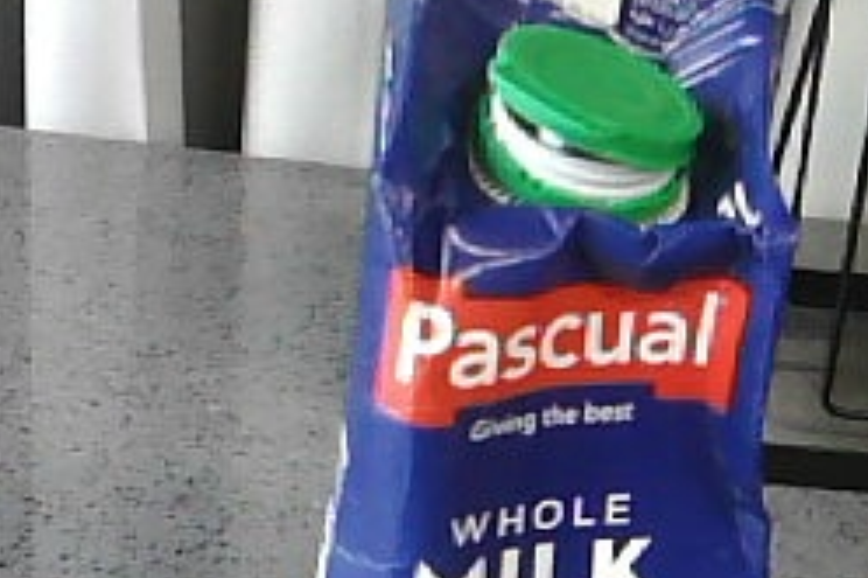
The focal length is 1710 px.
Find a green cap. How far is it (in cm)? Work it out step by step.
Location: (568, 82)
Endpoints: (502, 45), (690, 147)
Size in pixels = √((690 - 502)² + (147 - 45)²) = 214 px
Physical size ≈ 2.9 cm
Distance = focal length × physical size / size in pixels = 1710 × 2.9 / 214 = 23.2 cm
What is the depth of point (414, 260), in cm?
21.9
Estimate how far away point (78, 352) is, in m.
0.527
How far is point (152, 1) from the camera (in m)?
0.646
